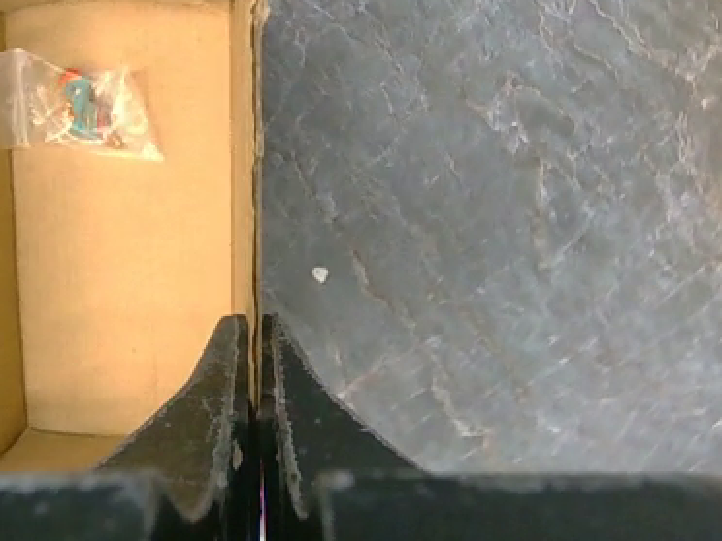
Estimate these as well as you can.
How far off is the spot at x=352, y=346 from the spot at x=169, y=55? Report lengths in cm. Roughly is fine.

14

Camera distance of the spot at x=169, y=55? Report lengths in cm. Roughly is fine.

27

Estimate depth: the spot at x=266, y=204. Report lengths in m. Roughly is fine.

0.31

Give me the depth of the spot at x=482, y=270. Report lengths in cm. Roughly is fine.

34

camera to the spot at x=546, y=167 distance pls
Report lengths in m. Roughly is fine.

0.33

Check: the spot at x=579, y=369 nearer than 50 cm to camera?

Yes.

